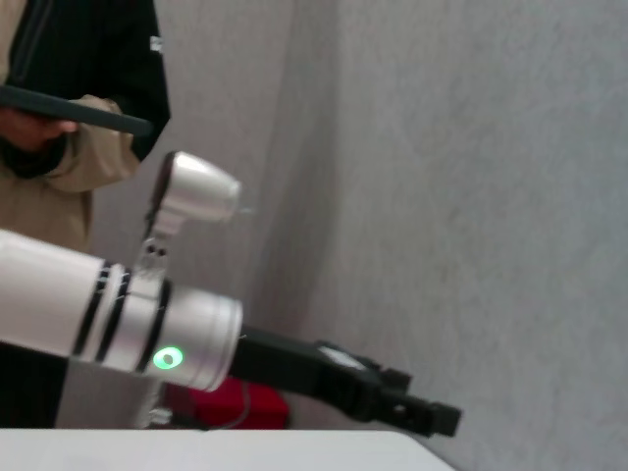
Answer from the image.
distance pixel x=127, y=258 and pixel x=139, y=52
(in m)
0.682 meters.

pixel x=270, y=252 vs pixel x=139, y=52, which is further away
Pixel x=270, y=252.

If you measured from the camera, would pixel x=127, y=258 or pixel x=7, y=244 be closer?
Pixel x=7, y=244.

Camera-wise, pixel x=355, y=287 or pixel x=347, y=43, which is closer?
Pixel x=355, y=287.

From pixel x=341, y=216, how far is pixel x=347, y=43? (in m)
0.362 meters.

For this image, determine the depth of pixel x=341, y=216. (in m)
1.119 meters.

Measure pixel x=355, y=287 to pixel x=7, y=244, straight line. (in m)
0.759 meters.

